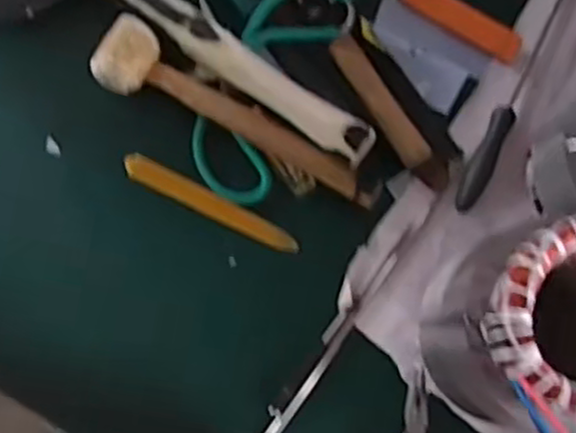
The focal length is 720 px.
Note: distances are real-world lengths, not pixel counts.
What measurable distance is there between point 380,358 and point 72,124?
338 millimetres

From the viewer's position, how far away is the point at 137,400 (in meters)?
0.60

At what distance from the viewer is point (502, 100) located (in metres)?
0.69

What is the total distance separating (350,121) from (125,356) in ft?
0.90

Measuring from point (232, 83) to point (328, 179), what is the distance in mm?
116

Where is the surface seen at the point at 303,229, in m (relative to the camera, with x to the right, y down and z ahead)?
(0.014, 0.013, 0.638)

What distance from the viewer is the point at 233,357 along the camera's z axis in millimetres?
611

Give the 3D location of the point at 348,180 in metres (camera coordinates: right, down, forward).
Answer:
(0.052, -0.028, 0.629)

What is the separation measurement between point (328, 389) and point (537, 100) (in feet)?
1.10

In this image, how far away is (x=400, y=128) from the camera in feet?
2.12

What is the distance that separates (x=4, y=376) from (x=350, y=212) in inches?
12.93

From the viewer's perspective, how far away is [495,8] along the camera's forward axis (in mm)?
715

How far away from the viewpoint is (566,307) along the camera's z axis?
605 millimetres

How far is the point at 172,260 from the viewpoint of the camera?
0.63 meters

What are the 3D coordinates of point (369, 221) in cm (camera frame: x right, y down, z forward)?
(7.2, 0.7, 64.9)

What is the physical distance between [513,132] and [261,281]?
27.3cm

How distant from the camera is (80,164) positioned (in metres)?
0.63

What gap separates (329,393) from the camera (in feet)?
2.01
